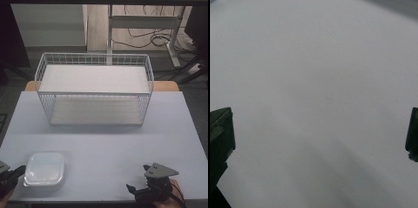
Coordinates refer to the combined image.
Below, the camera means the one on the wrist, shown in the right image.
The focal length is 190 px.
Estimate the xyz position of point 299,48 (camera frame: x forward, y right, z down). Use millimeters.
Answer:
(201, -15, -60)

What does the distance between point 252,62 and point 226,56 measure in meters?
0.030

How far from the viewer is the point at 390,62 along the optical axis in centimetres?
18.9

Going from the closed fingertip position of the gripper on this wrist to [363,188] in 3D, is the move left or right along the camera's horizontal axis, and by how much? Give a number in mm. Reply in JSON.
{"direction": "right", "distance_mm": 30}

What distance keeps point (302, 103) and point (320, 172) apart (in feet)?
0.193

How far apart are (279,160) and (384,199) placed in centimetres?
7.4

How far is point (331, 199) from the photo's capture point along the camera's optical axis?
122 millimetres

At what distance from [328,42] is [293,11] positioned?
0.075m

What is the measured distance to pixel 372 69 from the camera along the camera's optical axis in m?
0.184

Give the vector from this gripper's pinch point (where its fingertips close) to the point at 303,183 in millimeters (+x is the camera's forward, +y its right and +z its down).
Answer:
(15, -10, 47)

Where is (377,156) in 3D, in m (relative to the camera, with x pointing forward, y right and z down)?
(0.137, 0.045, 0.038)

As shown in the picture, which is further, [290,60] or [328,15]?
[328,15]

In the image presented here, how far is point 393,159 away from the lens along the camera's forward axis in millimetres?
136

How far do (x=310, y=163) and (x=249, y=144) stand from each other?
1.94 inches

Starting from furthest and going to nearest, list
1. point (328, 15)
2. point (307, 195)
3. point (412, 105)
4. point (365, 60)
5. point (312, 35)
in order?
point (328, 15)
point (312, 35)
point (365, 60)
point (412, 105)
point (307, 195)

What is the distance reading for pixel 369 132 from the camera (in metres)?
0.148

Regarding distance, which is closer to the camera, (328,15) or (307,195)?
(307,195)

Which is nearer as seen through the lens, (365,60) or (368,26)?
(365,60)

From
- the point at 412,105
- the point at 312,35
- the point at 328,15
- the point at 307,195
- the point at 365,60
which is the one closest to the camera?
the point at 307,195

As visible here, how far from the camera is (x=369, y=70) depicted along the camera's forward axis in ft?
0.600

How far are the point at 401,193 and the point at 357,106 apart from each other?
70 millimetres

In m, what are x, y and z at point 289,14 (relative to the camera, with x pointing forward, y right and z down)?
(0.236, -0.031, -0.114)

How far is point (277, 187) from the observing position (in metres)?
0.125

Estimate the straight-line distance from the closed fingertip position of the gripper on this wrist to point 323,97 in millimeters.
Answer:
55

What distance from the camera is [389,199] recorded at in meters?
0.122

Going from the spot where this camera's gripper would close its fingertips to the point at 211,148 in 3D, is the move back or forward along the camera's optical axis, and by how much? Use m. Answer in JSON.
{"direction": "back", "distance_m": 0.046}

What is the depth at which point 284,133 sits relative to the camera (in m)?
0.147
